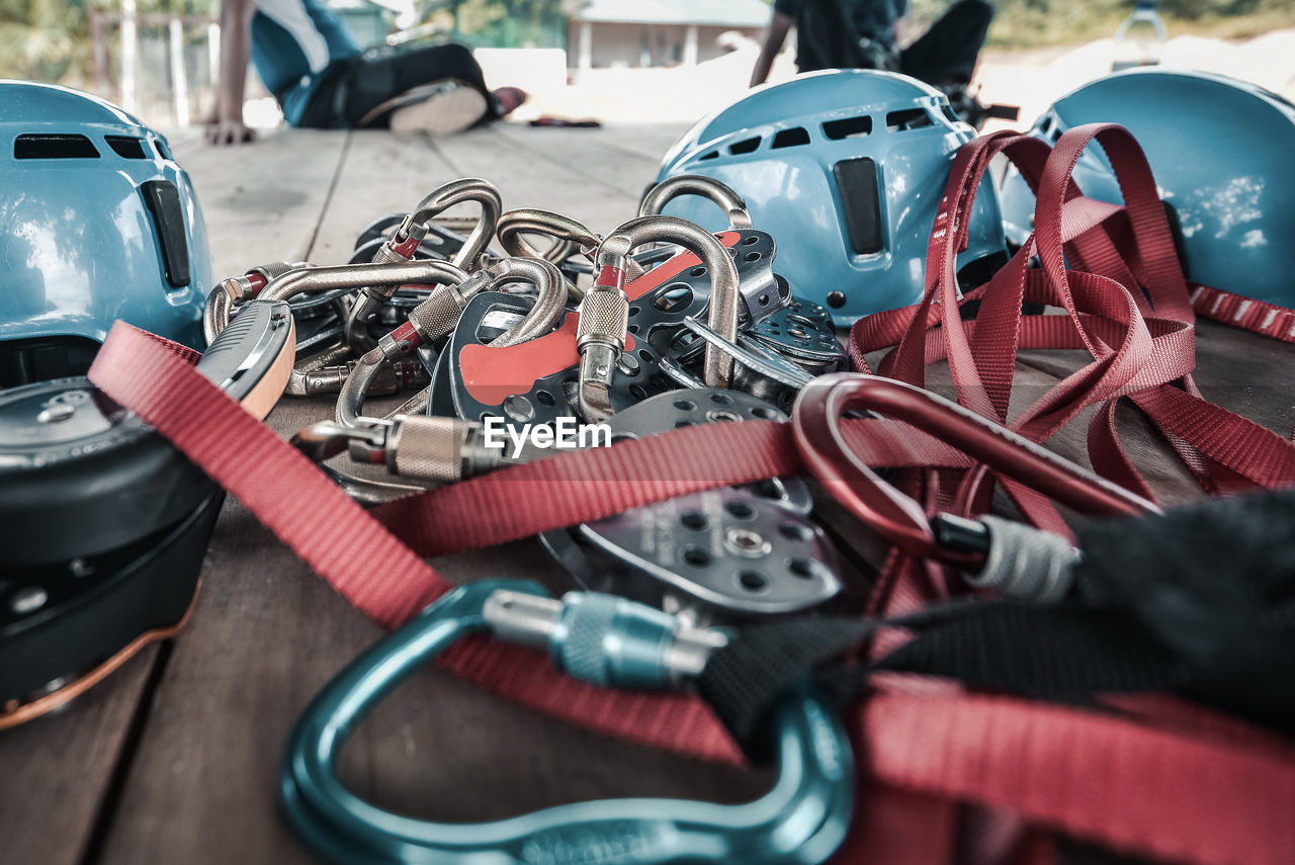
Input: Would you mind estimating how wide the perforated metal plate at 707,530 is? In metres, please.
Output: 0.063 metres
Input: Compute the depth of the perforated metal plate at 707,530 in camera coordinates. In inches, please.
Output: 10.8 inches
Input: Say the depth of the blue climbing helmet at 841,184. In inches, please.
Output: 21.5 inches
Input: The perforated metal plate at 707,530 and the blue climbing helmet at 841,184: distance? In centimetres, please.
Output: 33.4 centimetres
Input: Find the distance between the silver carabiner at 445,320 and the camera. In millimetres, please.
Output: 401 millimetres
